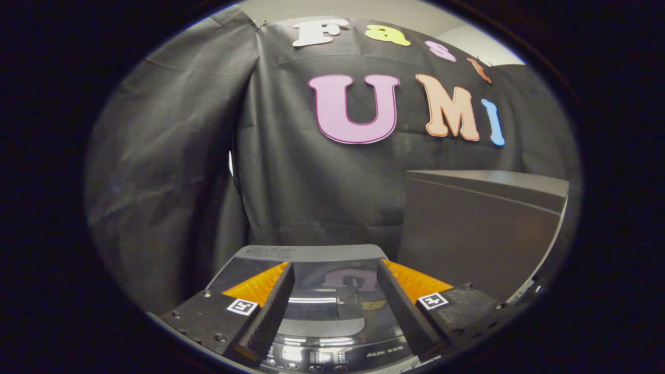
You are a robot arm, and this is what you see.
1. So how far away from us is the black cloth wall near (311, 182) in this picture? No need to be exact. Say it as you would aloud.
forty-nine centimetres
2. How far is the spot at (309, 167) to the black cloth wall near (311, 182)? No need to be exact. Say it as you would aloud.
five centimetres
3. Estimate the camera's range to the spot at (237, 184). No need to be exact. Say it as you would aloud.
forty-four centimetres
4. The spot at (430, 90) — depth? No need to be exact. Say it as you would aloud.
forty-two centimetres
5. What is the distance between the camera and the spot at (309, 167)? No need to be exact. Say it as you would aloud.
forty-nine centimetres
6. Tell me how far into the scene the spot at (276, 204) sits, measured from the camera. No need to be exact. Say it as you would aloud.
forty-eight centimetres
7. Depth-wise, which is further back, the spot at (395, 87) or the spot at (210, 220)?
the spot at (395, 87)
